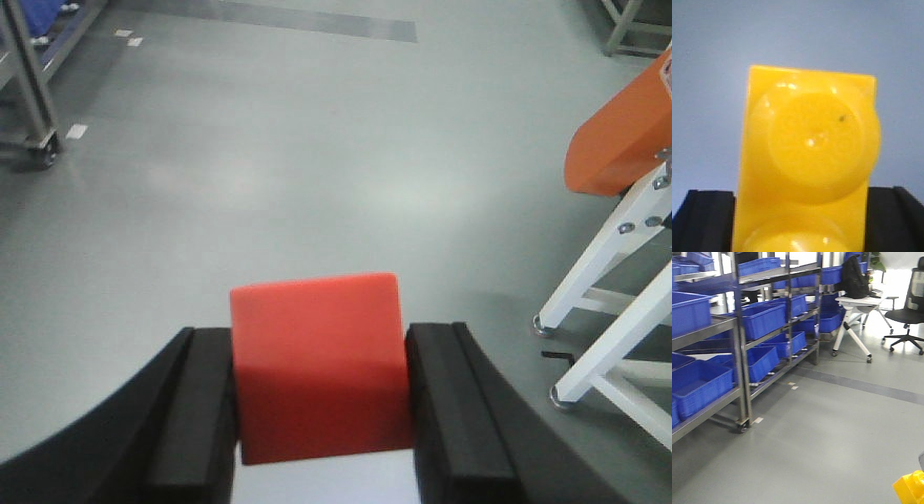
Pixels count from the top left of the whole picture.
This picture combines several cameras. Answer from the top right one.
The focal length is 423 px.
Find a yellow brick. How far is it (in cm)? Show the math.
Location: (808, 164)
Edge pixels: (738, 195), (865, 202)
Span in pixels = √((865 − 738)² + (202 − 195)²) = 127 px
Actual span ≈ 3.1 cm
Distance = focal length × actual span ÷ span in pixels = 423 × 3.1 ÷ 127 = 10.3 cm
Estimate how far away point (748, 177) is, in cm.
10.1
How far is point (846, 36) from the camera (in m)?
1.283
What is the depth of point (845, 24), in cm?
130.0
